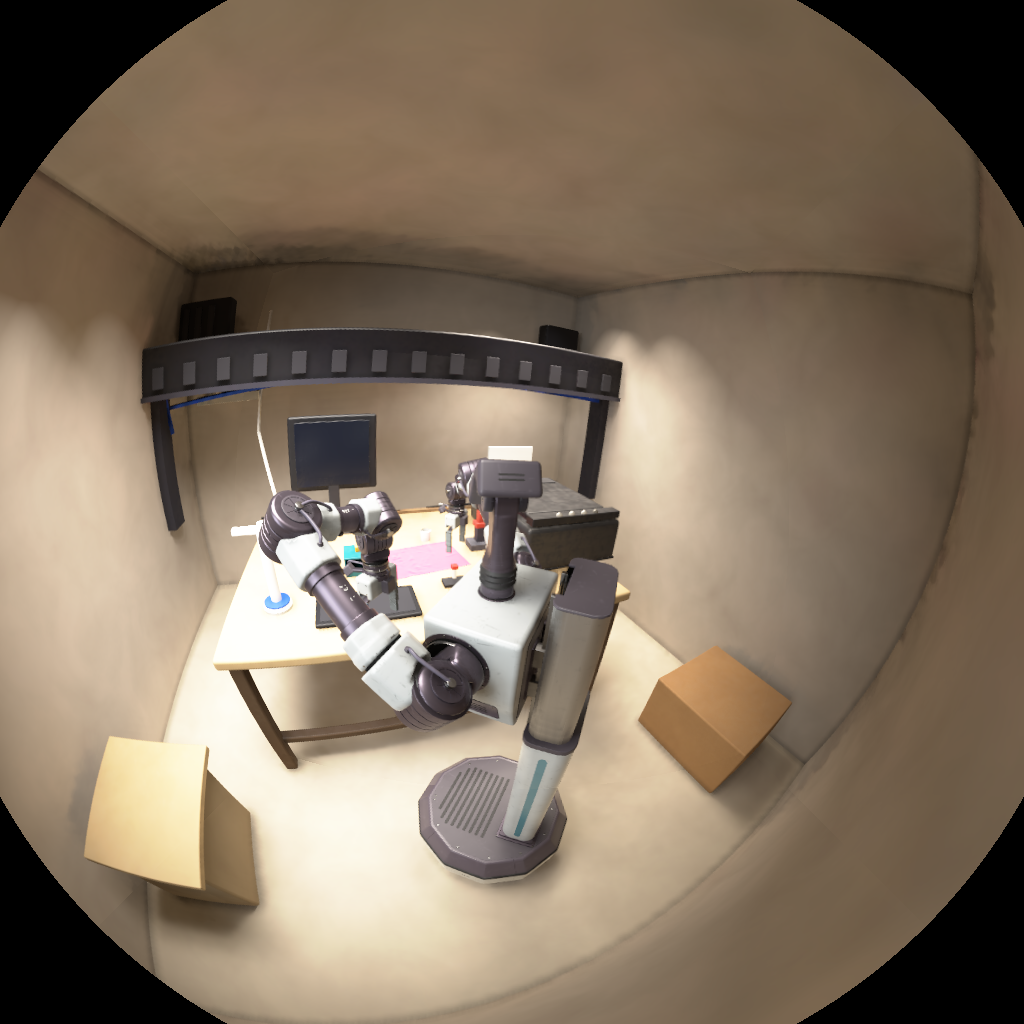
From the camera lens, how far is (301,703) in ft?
4.753

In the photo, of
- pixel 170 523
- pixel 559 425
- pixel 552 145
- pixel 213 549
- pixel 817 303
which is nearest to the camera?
pixel 552 145

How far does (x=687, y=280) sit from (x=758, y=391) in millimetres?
885

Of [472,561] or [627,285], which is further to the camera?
[627,285]

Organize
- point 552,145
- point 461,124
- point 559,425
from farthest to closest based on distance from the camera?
point 559,425, point 552,145, point 461,124

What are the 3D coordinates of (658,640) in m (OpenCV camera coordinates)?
(1.040, 0.912, 2.247)

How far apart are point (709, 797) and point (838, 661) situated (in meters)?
0.904

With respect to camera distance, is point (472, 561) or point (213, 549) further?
point (213, 549)

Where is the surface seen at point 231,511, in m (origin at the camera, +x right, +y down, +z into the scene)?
(-2.133, -0.004, 2.096)

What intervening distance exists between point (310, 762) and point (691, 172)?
2805mm

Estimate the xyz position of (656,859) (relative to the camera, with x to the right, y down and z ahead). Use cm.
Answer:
(58.5, 140.6, 84.2)

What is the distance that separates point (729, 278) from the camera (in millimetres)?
1443

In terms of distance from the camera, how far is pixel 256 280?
1614 mm

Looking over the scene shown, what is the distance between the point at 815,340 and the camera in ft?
3.622

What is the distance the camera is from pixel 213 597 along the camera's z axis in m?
2.035

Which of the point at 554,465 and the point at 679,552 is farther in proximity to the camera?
the point at 554,465

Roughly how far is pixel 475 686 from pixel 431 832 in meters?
0.900

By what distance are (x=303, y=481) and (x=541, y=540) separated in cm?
124.7

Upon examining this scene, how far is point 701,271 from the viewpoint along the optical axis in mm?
1534

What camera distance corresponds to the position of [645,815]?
106.0 centimetres

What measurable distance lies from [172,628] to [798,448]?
3.576 metres

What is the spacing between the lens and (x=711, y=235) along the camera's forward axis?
3.568 ft

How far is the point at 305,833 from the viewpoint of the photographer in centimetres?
80.9
